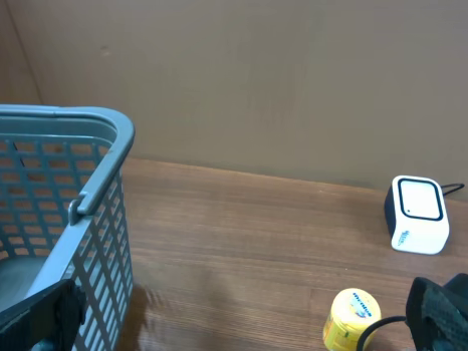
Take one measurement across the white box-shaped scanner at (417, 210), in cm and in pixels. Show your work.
True span ≈ 13.8 cm
Opposite edges: (417, 177), (417, 252)
Span in pixels = 252 − 177 = 75 px
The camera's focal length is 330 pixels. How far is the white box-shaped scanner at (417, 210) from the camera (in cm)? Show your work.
Depth = focal length × true span ÷ span in pixels = 330 × 13.8 ÷ 75 = 60.7 cm
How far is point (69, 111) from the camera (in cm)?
36.9
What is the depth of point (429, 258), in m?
0.573
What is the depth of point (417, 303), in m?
0.089
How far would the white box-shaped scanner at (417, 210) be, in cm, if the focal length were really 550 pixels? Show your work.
Depth = focal length × true span ÷ span in pixels = 550 × 13.8 ÷ 75 = 101.2 cm
